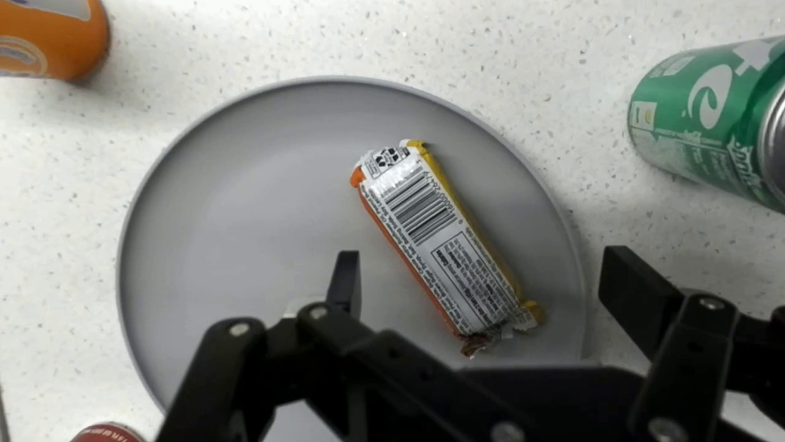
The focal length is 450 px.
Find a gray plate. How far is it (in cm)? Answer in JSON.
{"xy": [246, 213], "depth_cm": 25.4}
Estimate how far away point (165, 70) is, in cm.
24.2
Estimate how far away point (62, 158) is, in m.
0.260
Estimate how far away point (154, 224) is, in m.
0.253
